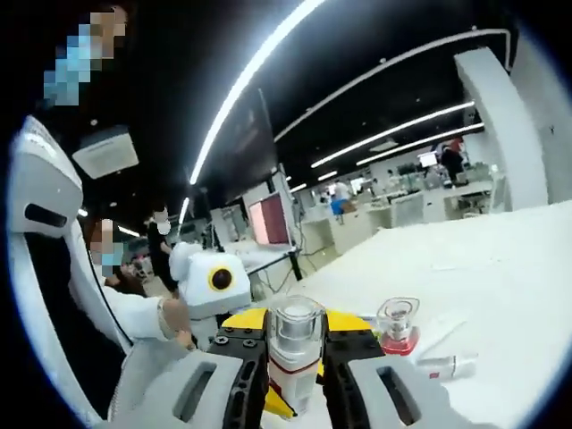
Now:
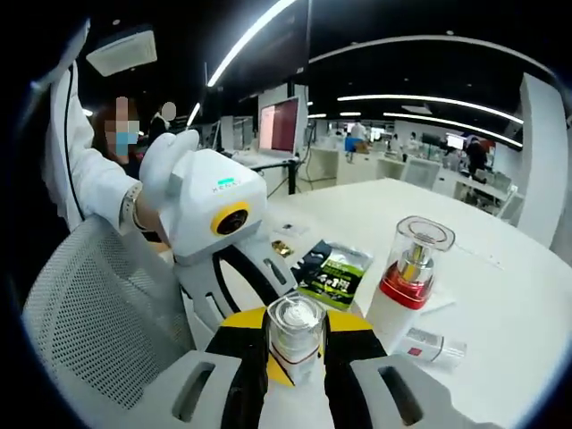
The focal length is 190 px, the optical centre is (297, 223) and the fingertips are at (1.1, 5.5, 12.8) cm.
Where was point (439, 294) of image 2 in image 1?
[447, 322]
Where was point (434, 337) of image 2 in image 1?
[446, 358]
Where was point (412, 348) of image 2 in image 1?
[430, 373]
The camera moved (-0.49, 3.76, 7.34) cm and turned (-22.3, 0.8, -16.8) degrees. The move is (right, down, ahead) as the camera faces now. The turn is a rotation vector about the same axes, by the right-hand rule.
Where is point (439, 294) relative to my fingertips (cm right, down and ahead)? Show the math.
In image 1: (447, 322)
Lens distortion: significant, but it mostly cancels in the depth
Corrected for the turn = (447, 322) rotated by (22.3, -0.8, 16.8) degrees = (402, 272)
Disparity in x = 402 − 439 = -37 px
Pixels from centre = 402 − 297 = 105 px
Depth = (focal length × move right − pixels from centre × move ahead) / disparity = (190 × (-0.49) − 105 × 7.34) / (-37) = (-93.1 − 770.7) / (-37) = -863.8 / (-37) = 23.3 cm
Right of the camera ≈ 23.5 cm
Down from the camera ≈ 11.7 cm
From the fingertips = (right, down, depth) − fingertips = (23.5, 11.7, 23.3) − (1.1, 5.5, 12.8) = (22.4, 6.2, 10.5) cm
Between the fingers? no
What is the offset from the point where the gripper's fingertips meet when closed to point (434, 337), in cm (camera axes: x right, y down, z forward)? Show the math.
In image 1: (446, 358)
Lens distortion: too large to triangulate
Depth ≈ 14.6 cm
Right of the camera ≈ 15.9 cm
Down from the camera ≈ 13.2 cm
From the fingertips = (right, down, depth) − fingertips = (15.9, 13.2, 14.6) − (1.1, 5.5, 12.8) = (14.8, 7.7, 1.8) cm
Between the fingers? no
